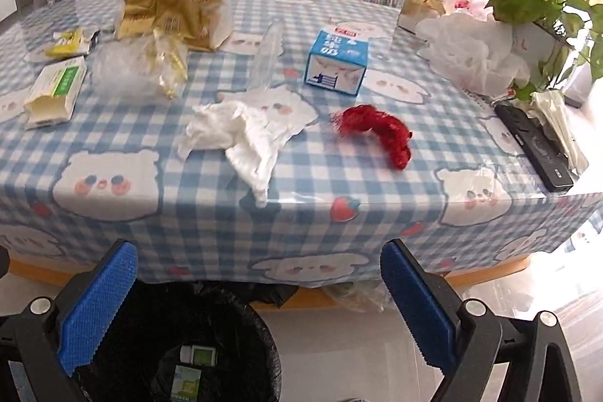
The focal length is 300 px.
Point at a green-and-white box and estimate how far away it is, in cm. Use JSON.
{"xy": [54, 93], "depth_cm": 26.5}
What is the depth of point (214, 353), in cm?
47.2
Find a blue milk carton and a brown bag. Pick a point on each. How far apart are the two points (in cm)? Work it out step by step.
Blue milk carton: pixel (336, 61), depth: about 30.9 cm
Brown bag: pixel (171, 19), depth: about 38.0 cm
Gap across the image: about 22.6 cm
Depth gap = 38.0 - 30.9 = 7.1 cm
Straight-line distance = sqrt(gap across the image^2 + depth gap^2) = sqrt(22.6^2 + 7.1^2) = 23.7 cm
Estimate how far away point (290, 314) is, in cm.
60.0
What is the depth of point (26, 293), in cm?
52.1
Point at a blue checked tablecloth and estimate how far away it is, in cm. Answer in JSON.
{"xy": [166, 154], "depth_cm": 24.7}
